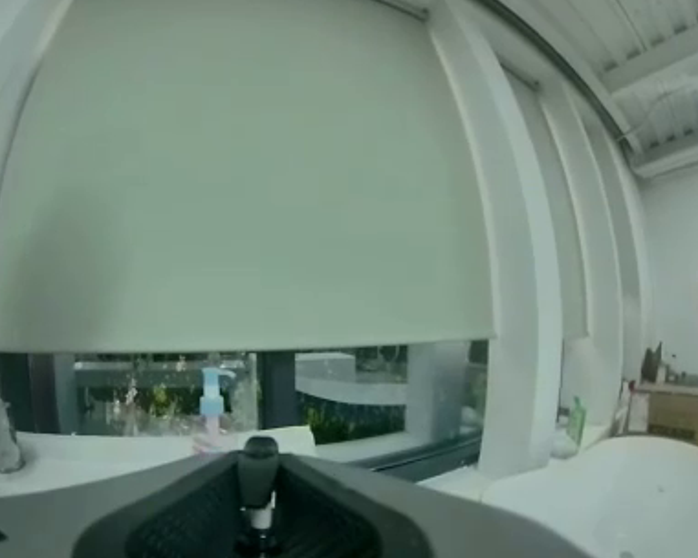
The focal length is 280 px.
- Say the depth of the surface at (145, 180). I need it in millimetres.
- Roughly 509 millimetres from the viewpoint.
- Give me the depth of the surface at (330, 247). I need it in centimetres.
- Roughly 70.2 centimetres from the viewpoint.
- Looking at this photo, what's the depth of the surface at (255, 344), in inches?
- Roughly 22.6 inches.
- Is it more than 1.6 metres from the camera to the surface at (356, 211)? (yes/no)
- no
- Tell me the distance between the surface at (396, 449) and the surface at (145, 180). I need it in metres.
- That's roughly 1.395 metres.
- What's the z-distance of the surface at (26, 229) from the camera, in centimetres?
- Estimated at 35.1 centimetres.
